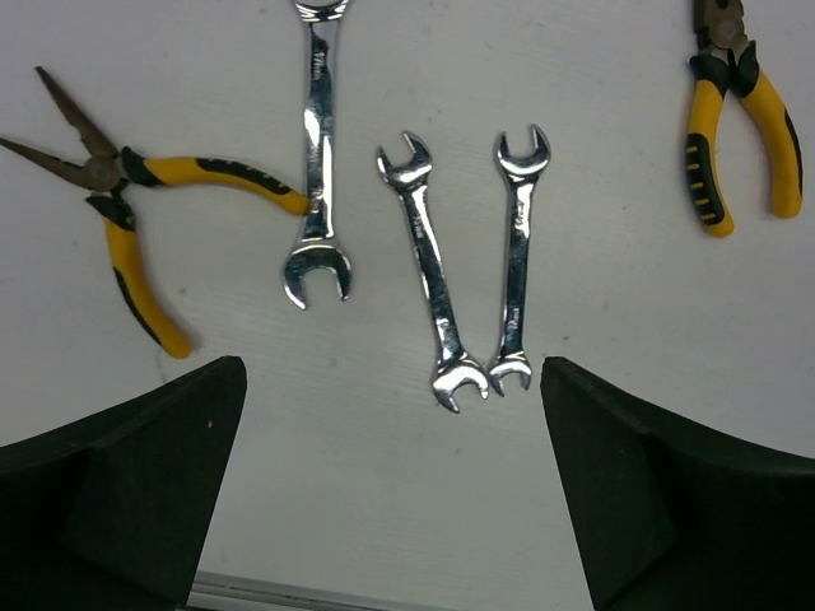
If the silver wrench at pixel (456,369) is pushed straight away from the yellow-handled pliers at pixel (726,64), which way does the silver wrench at pixel (456,369) slide in the image, left or right?
Answer: left
To place a cup beside the silver wrench at pixel (456,369) on the side away from the yellow-handled pliers at pixel (726,64), should it go left or right of the silver wrench at pixel (456,369) in the image?
Answer: left
